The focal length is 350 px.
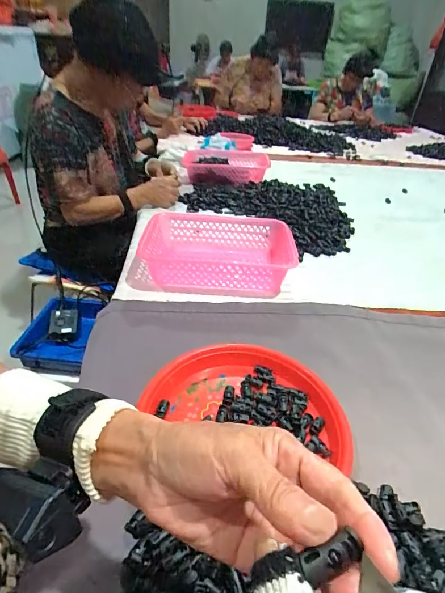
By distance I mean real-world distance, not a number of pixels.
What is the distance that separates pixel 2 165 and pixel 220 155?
141.8 cm

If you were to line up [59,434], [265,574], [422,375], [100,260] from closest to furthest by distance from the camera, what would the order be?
1. [265,574]
2. [59,434]
3. [422,375]
4. [100,260]

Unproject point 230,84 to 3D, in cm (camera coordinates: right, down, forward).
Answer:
(5.4, -148.5, 243.6)

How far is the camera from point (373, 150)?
1.910 m

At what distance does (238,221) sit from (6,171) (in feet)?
5.853

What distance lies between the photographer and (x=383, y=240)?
891 millimetres

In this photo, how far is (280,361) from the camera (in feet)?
1.684

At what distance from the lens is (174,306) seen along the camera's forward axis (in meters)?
0.638

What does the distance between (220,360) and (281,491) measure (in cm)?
36.4

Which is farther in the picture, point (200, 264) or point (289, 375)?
point (200, 264)

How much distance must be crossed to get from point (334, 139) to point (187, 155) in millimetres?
963

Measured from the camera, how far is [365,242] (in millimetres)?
911

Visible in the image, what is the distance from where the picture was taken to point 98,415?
234 millimetres

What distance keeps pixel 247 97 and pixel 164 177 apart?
165.0cm

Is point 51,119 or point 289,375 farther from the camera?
point 51,119

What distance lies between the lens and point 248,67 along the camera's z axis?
2237 millimetres

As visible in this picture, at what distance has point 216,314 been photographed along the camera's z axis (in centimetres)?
63.5

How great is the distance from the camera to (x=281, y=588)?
5.26 inches

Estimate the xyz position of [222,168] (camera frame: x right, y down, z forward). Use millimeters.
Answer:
(-1, -441, 1197)

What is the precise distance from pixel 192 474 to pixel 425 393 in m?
0.479

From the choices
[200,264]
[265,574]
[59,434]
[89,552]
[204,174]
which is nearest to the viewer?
[265,574]

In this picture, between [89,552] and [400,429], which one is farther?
[400,429]

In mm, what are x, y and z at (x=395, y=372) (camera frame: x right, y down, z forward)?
(274, 121, 551)
